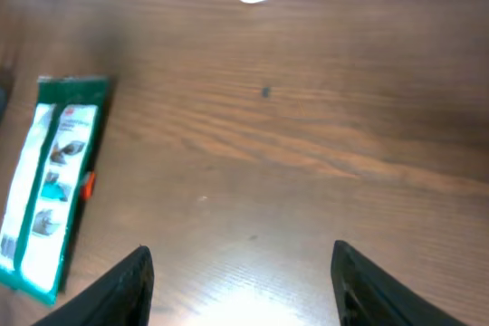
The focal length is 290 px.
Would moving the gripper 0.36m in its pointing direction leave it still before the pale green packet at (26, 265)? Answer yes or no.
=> no
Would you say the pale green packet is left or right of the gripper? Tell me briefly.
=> The pale green packet? left.
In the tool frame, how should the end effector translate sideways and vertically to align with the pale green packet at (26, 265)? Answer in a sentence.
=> Shift 0.278m left and 0.213m down.
